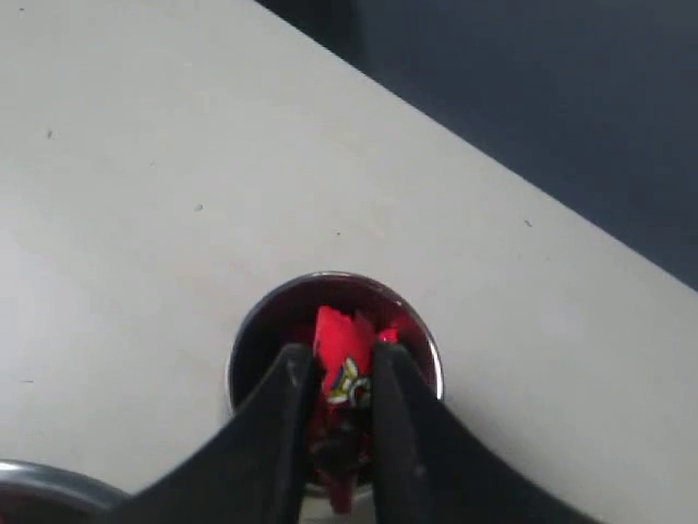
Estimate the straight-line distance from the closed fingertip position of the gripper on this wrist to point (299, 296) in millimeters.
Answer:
62

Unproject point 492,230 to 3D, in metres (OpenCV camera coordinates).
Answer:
(0.078, -0.004, 0.288)

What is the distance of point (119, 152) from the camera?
11.04 inches

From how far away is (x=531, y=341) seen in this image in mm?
259

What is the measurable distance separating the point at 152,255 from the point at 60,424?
0.260 ft

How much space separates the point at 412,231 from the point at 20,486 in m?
0.19

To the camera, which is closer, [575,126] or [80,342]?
[80,342]

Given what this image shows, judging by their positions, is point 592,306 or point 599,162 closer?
point 592,306

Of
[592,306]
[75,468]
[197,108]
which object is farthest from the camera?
[197,108]

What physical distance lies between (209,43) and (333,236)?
15.0 cm

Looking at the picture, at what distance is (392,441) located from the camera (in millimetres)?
86

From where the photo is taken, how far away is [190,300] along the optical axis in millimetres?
246

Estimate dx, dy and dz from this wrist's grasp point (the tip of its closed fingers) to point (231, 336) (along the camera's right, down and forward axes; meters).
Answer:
(-0.051, 0.012, 0.120)

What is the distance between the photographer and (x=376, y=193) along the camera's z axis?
29.0cm

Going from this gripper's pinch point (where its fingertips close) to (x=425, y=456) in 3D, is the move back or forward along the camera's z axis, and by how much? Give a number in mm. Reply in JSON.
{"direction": "back", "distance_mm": 46}

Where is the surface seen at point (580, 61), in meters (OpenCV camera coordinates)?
(0.240, -0.183, 0.559)

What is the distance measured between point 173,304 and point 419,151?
0.16 meters

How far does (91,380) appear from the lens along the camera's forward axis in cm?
22.3

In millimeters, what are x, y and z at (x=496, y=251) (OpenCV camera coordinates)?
(78, 7, 282)

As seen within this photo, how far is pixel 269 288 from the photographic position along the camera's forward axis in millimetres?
254

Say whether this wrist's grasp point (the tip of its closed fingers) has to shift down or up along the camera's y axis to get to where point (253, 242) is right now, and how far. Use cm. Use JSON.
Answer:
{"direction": "up", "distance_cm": 3.0}

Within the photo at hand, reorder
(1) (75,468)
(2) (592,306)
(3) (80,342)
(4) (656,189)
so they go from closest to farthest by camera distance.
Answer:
(1) (75,468), (3) (80,342), (2) (592,306), (4) (656,189)

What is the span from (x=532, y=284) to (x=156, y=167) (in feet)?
0.66

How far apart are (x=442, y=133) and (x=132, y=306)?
0.19 meters

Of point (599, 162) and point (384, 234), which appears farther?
point (599, 162)

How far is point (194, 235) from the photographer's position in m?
0.26

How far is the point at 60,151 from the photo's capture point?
10.86 inches
